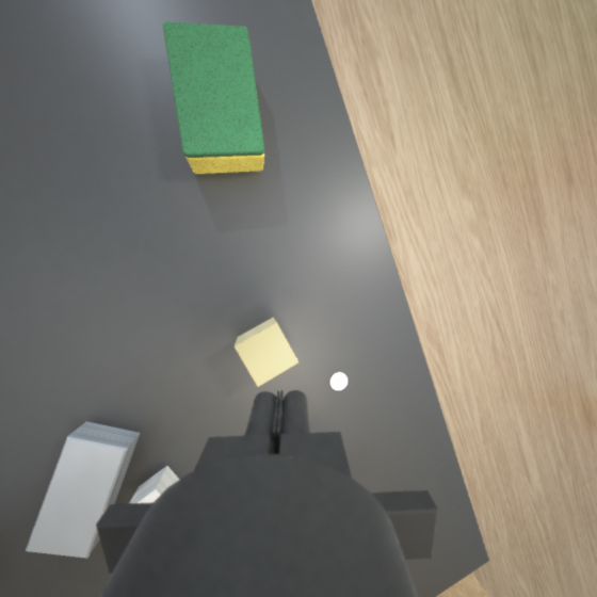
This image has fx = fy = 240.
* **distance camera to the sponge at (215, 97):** 18.9cm
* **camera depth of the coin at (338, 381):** 25.2cm
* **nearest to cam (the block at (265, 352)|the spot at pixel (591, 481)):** the block at (265, 352)
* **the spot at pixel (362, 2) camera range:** 109.1cm
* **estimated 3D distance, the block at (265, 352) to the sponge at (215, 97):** 21.1cm
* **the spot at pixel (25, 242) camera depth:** 19.8cm
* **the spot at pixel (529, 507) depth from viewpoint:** 139.5cm
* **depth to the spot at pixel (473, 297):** 126.6cm
